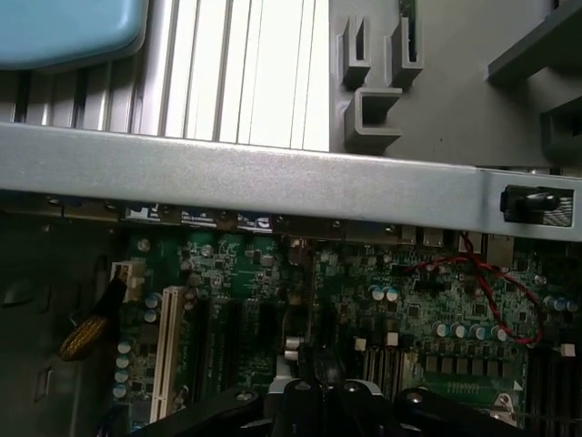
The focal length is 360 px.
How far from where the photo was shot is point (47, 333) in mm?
171

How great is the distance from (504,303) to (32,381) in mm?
277

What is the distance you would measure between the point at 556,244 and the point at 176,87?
28.1 cm

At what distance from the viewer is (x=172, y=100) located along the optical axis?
25.9cm

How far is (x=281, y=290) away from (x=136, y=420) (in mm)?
123

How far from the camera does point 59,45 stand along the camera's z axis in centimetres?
21.9

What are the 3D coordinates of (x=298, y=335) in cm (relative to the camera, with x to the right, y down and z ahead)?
(0.6, 7.3, 23.2)

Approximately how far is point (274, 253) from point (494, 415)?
0.18 meters

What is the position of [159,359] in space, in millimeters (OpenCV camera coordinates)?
(-81, 84, 220)

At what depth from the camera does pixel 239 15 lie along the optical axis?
265mm

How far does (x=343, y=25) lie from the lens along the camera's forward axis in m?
0.26

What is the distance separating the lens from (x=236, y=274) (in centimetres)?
23.7

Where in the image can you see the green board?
(410, 300)

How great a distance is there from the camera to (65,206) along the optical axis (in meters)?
0.13

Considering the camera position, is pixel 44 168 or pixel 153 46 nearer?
pixel 44 168

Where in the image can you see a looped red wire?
(481, 283)

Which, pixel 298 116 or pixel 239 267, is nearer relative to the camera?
pixel 239 267

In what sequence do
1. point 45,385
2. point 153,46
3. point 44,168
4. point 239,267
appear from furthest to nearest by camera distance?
point 153,46 > point 239,267 > point 45,385 > point 44,168

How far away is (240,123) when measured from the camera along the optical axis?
26.0 centimetres
